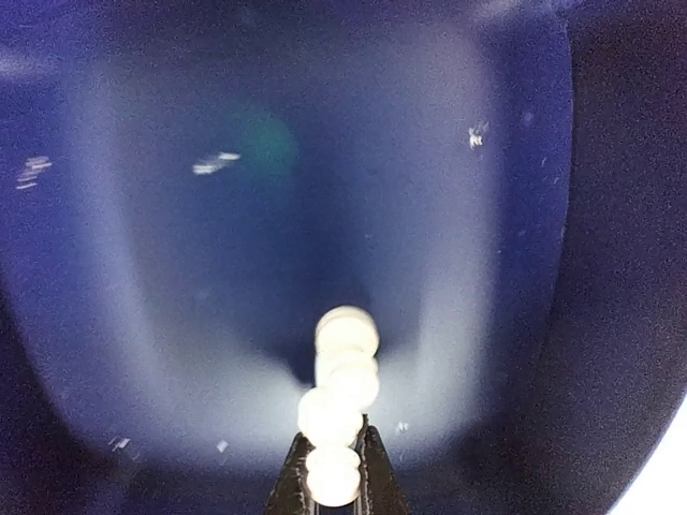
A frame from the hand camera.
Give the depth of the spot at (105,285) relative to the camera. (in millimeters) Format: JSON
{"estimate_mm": 97}
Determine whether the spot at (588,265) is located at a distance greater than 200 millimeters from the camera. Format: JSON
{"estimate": false}
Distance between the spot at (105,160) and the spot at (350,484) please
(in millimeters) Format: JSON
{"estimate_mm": 100}
